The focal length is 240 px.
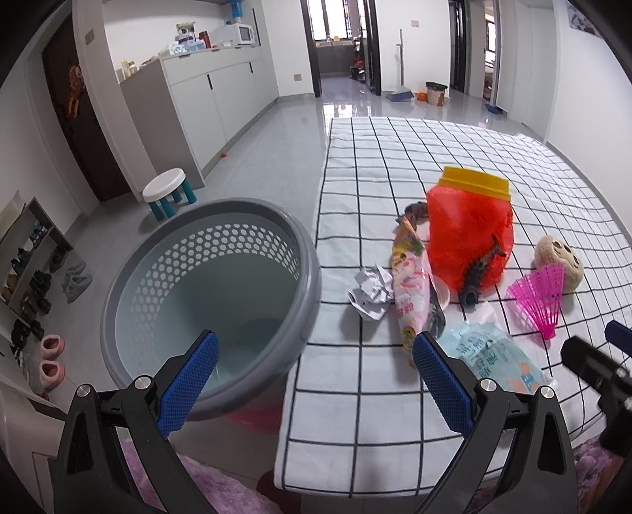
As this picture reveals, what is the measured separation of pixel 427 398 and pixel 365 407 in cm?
4.6

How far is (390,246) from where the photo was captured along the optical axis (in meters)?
0.242

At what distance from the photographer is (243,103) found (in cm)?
164.6

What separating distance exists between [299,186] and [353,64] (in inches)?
168.90

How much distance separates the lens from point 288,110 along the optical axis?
2194 mm

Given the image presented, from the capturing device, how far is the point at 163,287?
308 mm

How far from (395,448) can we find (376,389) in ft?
0.158

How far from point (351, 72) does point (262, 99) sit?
2.699 metres

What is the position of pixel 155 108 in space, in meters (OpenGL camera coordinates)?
(-0.855, 0.827, -0.873)

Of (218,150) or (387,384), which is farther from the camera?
(218,150)

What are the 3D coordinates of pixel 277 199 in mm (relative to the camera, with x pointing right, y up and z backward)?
(-185, 308, -1105)

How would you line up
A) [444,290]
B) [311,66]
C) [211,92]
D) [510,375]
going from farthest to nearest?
1. [311,66]
2. [211,92]
3. [444,290]
4. [510,375]

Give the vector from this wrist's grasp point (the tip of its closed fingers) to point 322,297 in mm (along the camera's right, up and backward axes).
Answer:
(5, 6, -81)

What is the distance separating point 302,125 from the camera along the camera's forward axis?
1.783 meters

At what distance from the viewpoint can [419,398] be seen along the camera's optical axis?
14.6 cm

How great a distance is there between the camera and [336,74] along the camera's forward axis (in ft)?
11.820

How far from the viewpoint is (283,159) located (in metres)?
1.378

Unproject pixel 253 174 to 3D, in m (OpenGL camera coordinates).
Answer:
(-0.367, 0.521, -1.301)

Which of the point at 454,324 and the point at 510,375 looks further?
the point at 454,324

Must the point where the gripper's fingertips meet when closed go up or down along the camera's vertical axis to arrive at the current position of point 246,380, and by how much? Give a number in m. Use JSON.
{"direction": "down", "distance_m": 0.045}

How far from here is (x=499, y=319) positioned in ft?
0.568

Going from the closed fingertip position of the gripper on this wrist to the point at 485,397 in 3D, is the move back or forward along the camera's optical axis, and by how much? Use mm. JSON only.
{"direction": "back", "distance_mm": 74}

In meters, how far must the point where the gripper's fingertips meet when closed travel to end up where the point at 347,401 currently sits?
0.070

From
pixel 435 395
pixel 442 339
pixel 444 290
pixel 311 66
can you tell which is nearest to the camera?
pixel 435 395

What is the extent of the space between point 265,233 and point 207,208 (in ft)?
0.294

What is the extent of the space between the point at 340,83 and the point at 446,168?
424.4 cm
